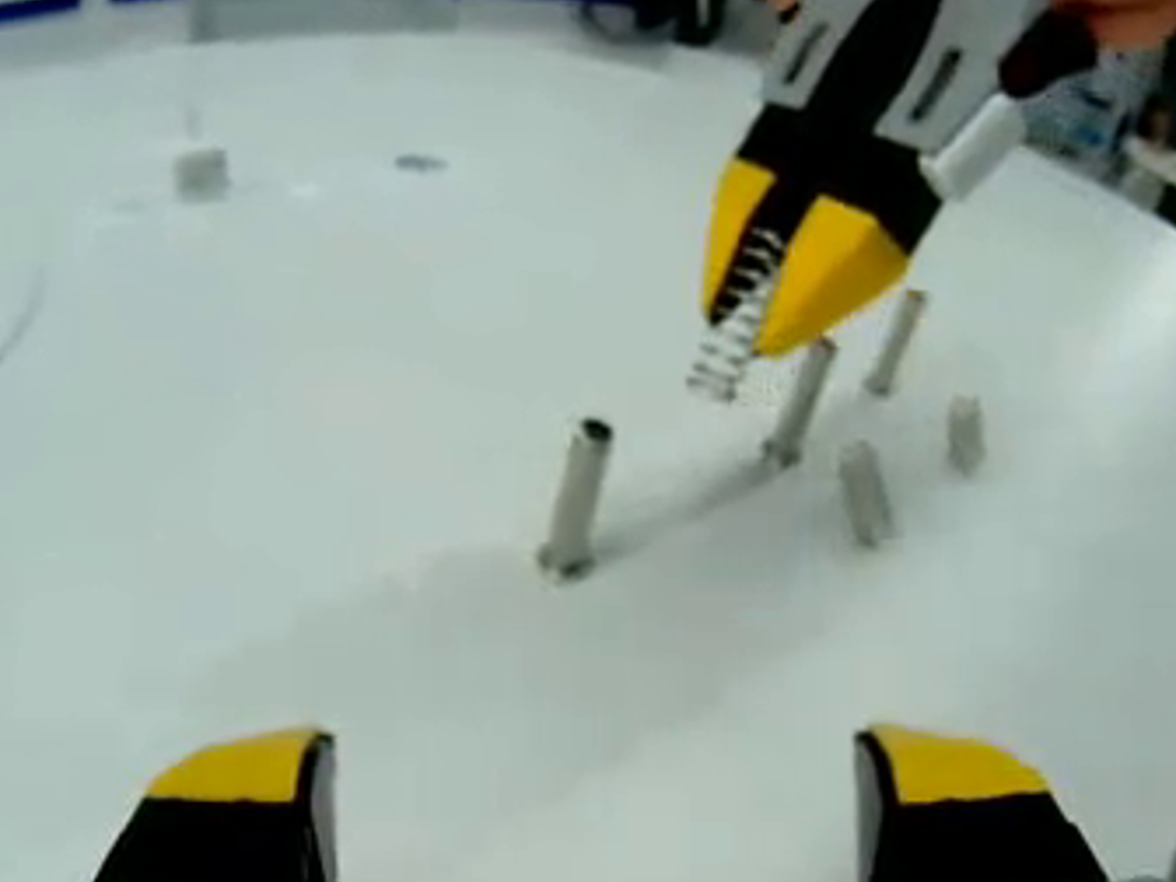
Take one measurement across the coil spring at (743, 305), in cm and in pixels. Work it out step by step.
Actual size ≈ 5.0 cm
Opposite edges: (711, 394), (771, 233)
Size in pixels = √((771 − 711)² + (394 − 233)²) = 172 px
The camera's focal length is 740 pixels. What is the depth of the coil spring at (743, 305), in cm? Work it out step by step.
Depth = focal length × actual size / size in pixels = 740 × 5.0 / 172 = 21.5 cm
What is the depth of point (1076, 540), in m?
0.300
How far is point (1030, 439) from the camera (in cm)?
36.9
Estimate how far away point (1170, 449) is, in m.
0.400
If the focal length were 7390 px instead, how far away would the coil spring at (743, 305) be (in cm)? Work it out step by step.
Depth = focal length × actual size / size in pixels = 7390 × 5.0 / 172 = 214.8 cm
